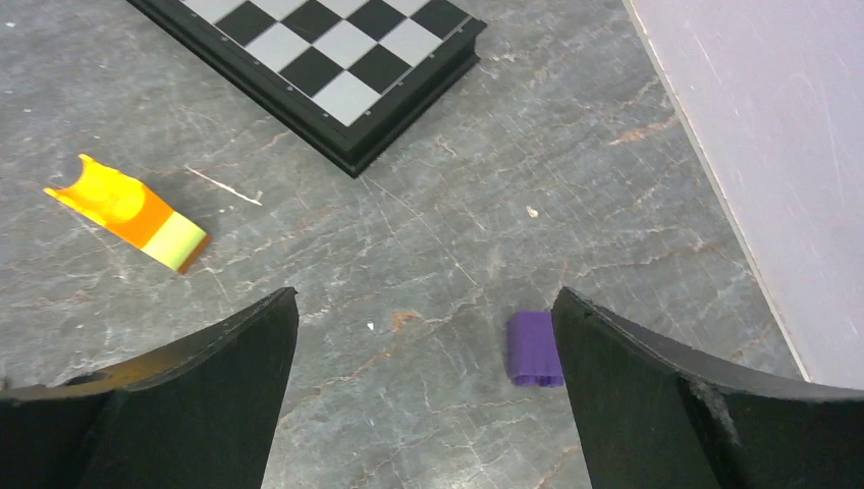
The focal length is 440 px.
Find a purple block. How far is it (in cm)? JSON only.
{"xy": [532, 348], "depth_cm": 26.0}
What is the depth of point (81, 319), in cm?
28.6
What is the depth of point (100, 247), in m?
0.305
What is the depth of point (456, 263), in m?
0.312
